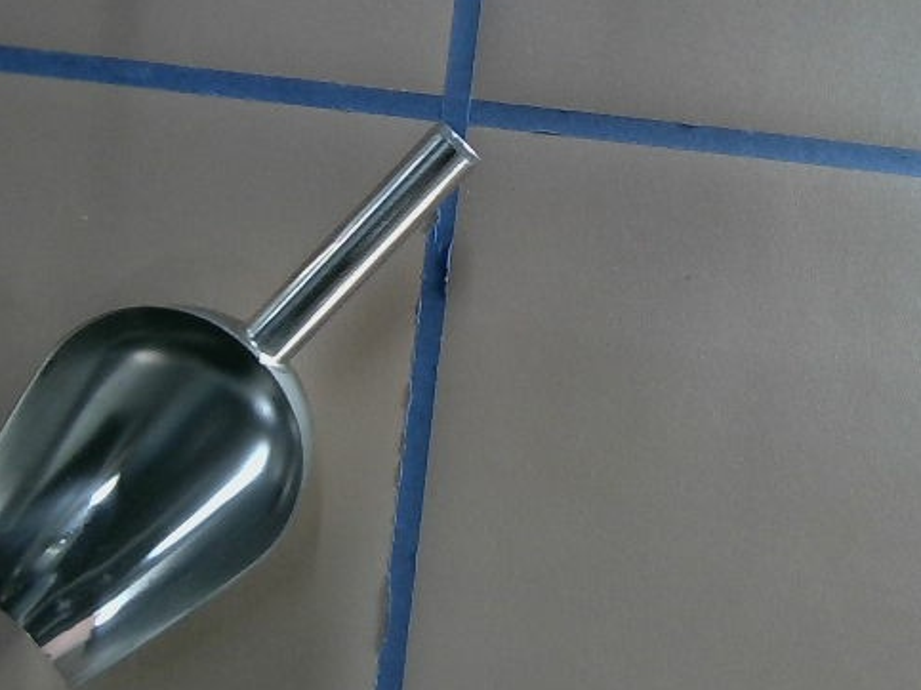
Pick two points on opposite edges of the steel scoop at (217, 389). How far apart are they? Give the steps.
Real size ≈ 23.2 cm
Edge pixels: (5, 612), (458, 138)
Size in pixels = √((458 - 5)² + (612 - 138)²) = 656 px
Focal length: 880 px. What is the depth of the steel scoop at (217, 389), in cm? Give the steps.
Depth = focal length × real size / size in pixels = 880 × 23.2 / 656 = 31.1 cm
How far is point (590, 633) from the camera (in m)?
0.337
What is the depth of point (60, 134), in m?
0.334
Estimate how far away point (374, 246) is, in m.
0.287
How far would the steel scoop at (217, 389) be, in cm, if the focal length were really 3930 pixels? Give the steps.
Depth = focal length × real size / size in pixels = 3930 × 23.2 / 656 = 139.0 cm
